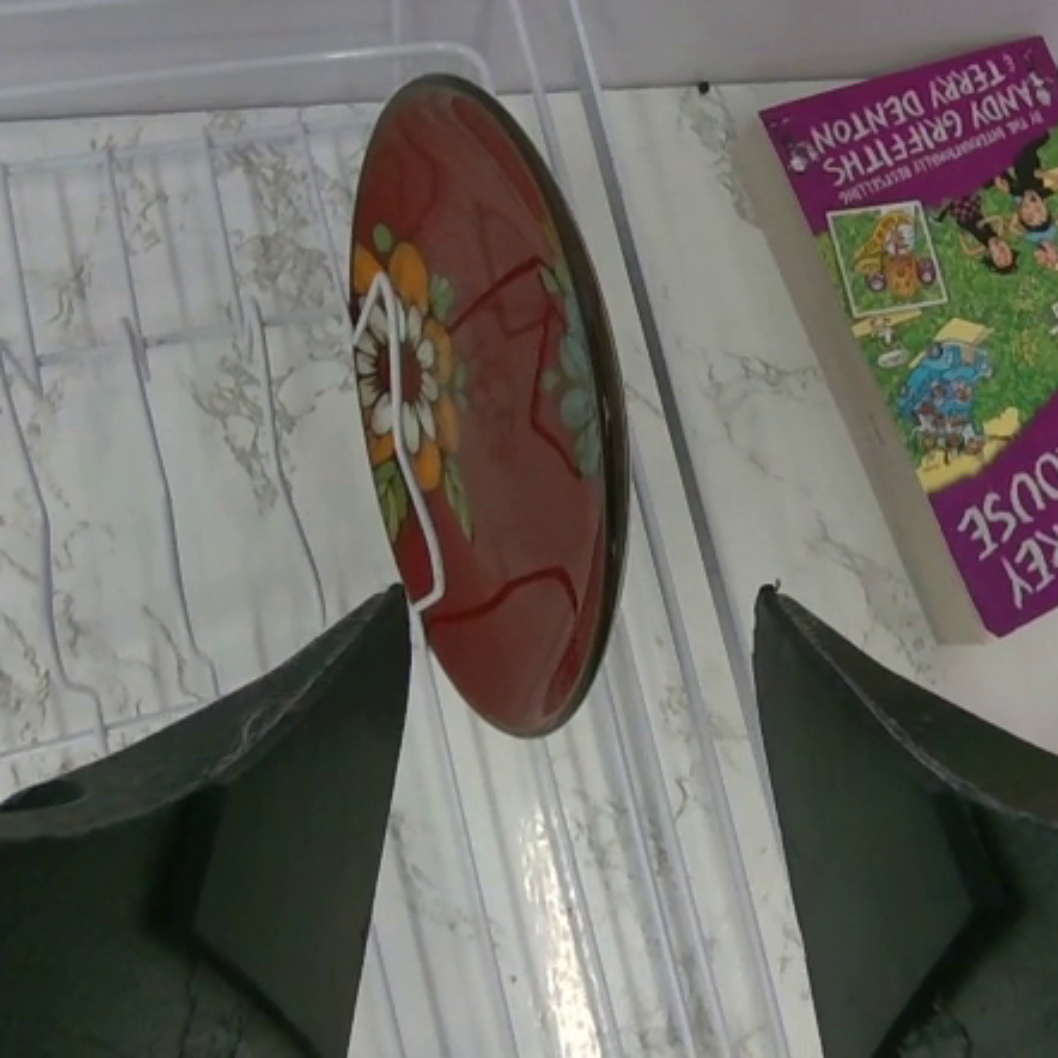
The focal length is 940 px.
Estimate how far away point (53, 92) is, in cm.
29.3
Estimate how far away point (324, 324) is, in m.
0.313
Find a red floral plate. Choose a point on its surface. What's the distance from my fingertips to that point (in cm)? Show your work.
Where the fingertips would meet: at (579, 616), depth: about 14.9 cm
Red floral plate: at (513, 429), depth: about 20.9 cm
Forward = object depth - fingertip depth = 20.9 - 14.9 = 6.0 cm
Right of the fingertips: about -1.5 cm
Down from the fingertips: about -3.3 cm
Total distance = sqrt(forward^2 + right^2 + down^2) = sqrt(6.0^2 + (-1.5)^2 + (-3.3)^2) = 7.0 cm
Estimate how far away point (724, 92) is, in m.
0.355
